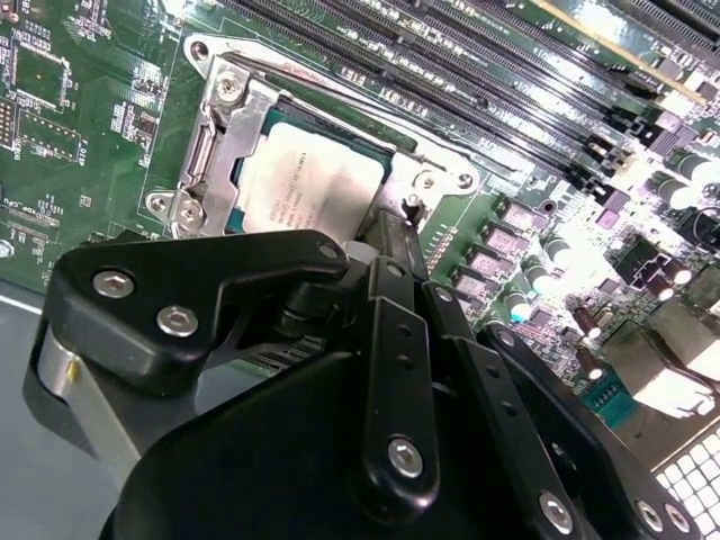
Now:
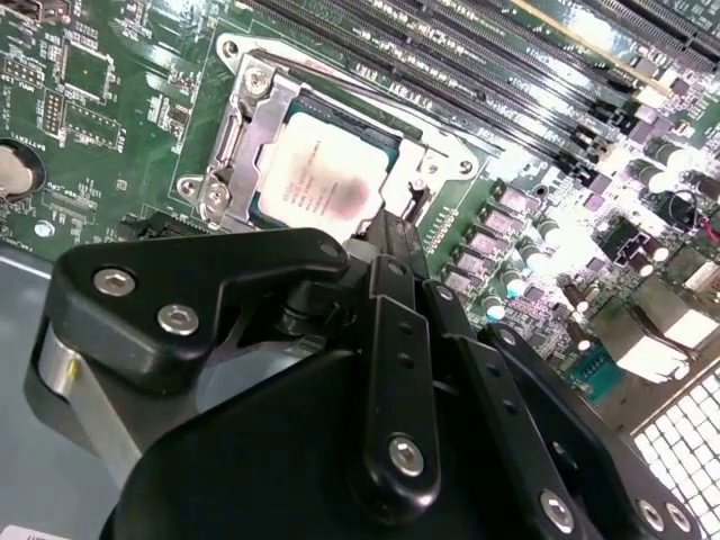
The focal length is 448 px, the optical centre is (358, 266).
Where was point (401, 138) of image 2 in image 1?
[393, 151]
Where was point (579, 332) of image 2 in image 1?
[590, 359]
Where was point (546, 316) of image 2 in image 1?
[553, 341]
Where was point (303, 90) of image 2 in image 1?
[282, 97]
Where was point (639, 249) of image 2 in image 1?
[658, 271]
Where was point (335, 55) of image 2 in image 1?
[318, 57]
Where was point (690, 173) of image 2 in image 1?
[715, 187]
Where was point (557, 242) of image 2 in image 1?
[566, 263]
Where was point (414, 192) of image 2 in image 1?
[408, 209]
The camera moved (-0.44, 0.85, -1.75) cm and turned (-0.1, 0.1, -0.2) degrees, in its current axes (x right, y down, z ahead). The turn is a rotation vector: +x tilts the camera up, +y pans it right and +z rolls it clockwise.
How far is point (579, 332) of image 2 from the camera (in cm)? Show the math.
Match in image 1: (590, 359)
Lens distortion: small
Without the rotation = (590, 359) rotated by (0.1, -0.1, 0.2) degrees = (589, 359)
Disparity in y = 359 - 332 = 27 px
Pixels from centre = 359 - 266 = 93 px
Depth = (focal length * move down - pixels from centre * move ahead) / disparity = (448 * 0.85 - 93 * (-1.75)) / 27 = (380.8 - (-162.75)) / 27 = 543.55 / 27 = 20.1 cm
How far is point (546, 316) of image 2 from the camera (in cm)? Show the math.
Match in image 1: (553, 341)
Lens distortion: small
Without the rotation = (553, 341) rotated by (0.1, -0.1, 0.2) degrees = (552, 341)
Disparity in y = 341 - 316 = 25 px
Pixels from centre = 341 - 266 = 75 px
Depth = (focal length * move down - pixels from centre * move ahead) / disparity = (448 * 0.85 - 75 * (-1.75)) / 25 = (380.8 - (-131.25)) / 25 = 512.05 / 25 = 20.5 cm
